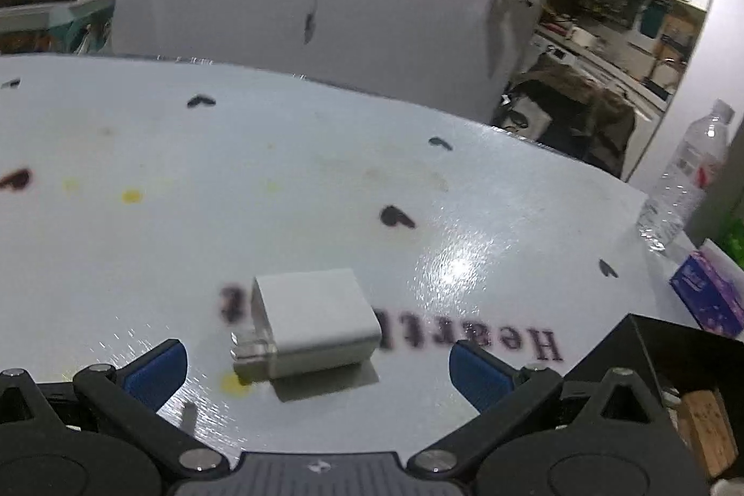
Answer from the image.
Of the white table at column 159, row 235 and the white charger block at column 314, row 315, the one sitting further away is the white table.
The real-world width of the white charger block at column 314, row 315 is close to 4.9 cm.
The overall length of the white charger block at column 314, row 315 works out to 6.9 cm.
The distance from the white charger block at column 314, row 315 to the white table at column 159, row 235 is 11.4 cm.
